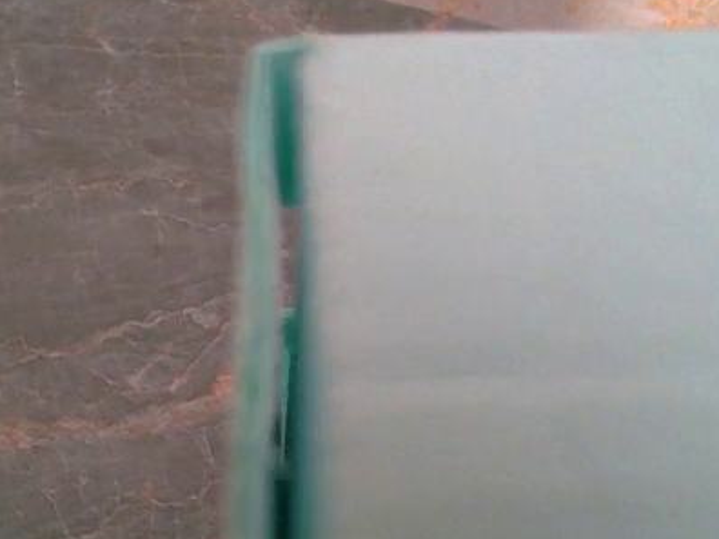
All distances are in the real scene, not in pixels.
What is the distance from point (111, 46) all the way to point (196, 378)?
0.618 ft

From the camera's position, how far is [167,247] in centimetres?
27.8

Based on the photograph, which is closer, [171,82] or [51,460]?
[51,460]

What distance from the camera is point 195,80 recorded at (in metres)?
0.35

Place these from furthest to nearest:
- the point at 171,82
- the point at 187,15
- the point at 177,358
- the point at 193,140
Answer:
the point at 187,15, the point at 171,82, the point at 193,140, the point at 177,358

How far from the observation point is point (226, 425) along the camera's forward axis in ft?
0.78

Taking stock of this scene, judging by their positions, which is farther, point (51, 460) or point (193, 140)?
point (193, 140)

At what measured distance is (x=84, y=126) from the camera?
306 millimetres

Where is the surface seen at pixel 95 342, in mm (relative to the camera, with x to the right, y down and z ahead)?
(-93, 25, 242)

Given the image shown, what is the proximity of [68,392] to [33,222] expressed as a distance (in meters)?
0.08

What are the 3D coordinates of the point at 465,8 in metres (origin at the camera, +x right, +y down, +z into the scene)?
(0.062, -0.156, 0.451)

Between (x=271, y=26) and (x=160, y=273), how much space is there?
18.2 centimetres

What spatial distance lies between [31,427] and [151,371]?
4.4 centimetres

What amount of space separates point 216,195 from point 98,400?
0.11 m

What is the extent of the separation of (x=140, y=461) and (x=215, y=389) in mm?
37

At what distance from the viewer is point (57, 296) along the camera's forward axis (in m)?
0.25

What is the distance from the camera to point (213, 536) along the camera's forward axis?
0.698 ft

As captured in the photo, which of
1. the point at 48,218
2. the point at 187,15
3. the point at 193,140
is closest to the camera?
the point at 48,218

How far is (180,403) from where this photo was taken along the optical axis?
0.24 metres

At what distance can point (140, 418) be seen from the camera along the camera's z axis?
0.23 m

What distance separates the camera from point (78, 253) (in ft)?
0.86

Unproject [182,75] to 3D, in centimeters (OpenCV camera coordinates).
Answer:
(-8.6, -9.4, 34.6)

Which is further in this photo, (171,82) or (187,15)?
(187,15)
